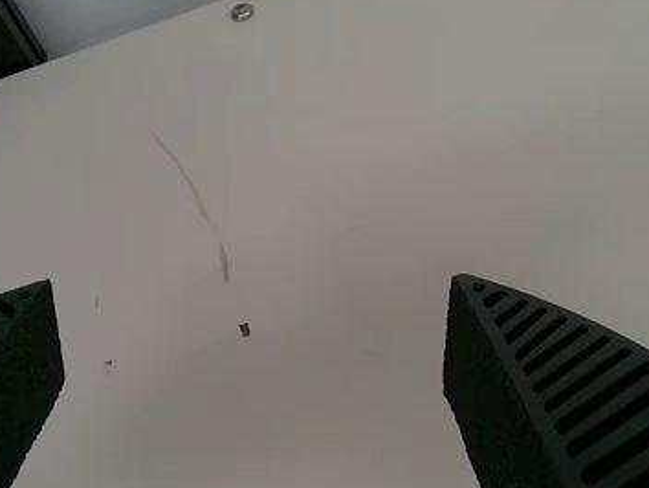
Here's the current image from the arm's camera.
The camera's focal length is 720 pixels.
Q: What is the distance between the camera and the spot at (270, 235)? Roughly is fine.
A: roughly 12 in
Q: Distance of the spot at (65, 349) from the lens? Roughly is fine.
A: roughly 12 in
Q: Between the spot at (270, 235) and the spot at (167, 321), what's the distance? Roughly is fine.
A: roughly 2 in
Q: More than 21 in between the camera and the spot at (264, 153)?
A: no
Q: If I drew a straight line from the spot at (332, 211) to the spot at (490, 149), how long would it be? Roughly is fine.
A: roughly 3 in
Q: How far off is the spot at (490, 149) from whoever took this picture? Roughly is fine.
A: roughly 13 in
